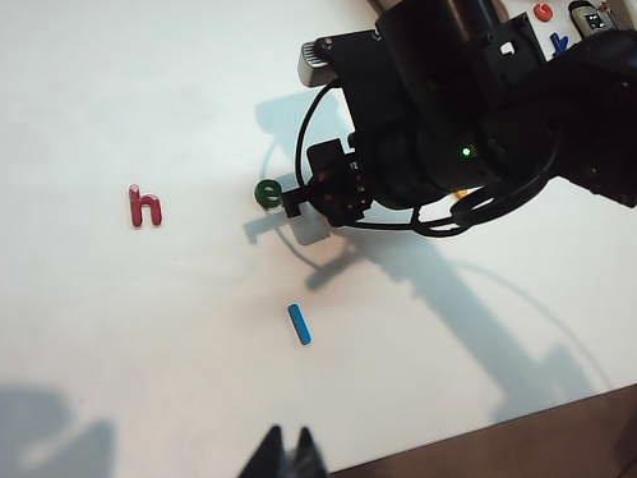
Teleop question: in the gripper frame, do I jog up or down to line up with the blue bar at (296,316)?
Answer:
down
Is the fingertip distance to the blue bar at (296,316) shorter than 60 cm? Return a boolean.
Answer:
true
